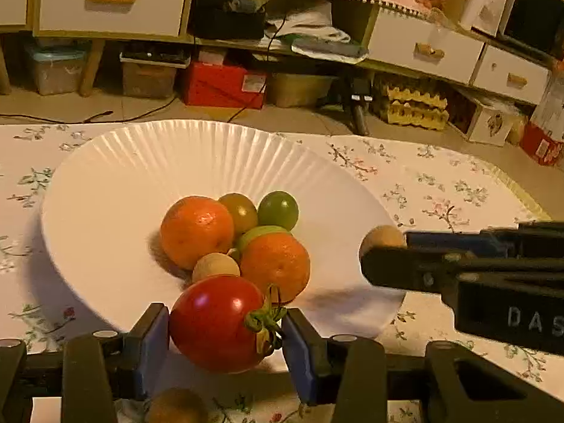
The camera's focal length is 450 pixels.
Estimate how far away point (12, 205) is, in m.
0.277
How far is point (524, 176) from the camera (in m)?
1.402
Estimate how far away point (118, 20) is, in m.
1.022
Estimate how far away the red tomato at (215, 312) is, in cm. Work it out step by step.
True size ≈ 3.3 cm
Edge pixels: (215, 373), (216, 275)
Size in the image = sqrt((216 - 215)^2 + (373 - 275)^2) = 98 px
Distance from the camera = focal length * true size / size in the image = 450 * 3.3 / 98 = 15.2 cm
